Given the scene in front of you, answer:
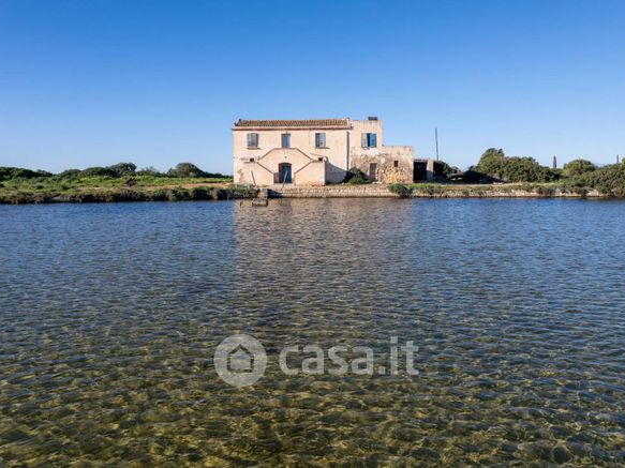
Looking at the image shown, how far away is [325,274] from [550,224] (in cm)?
2507

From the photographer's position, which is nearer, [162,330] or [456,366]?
[456,366]

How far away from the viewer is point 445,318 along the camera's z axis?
13569 mm

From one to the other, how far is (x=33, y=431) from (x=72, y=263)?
1546 cm

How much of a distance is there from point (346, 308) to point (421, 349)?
361cm

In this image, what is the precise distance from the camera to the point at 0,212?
51.8 m

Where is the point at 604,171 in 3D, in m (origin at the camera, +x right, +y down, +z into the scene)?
(42.74, -9.12, 71.19)

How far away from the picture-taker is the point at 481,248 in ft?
84.1

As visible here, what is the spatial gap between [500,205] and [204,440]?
5437 cm

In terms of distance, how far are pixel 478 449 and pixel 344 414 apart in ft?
7.44

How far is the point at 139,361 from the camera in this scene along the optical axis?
35.6 ft

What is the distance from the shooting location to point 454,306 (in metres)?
14.7

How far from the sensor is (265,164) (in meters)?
69.6

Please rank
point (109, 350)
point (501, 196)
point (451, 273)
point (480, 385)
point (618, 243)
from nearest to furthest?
point (480, 385) < point (109, 350) < point (451, 273) < point (618, 243) < point (501, 196)

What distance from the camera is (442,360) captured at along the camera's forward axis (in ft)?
35.2

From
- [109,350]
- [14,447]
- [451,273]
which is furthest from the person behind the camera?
[451,273]

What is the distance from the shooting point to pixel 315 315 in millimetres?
13992

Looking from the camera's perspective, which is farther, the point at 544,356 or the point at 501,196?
the point at 501,196

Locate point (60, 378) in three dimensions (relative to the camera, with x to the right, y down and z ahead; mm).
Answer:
(-5139, 2952, 10007)

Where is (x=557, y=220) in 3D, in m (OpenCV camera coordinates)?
(20.32, -1.15, 40.23)

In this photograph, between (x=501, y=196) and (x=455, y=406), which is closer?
(x=455, y=406)

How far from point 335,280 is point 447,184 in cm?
6054

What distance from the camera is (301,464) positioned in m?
7.14
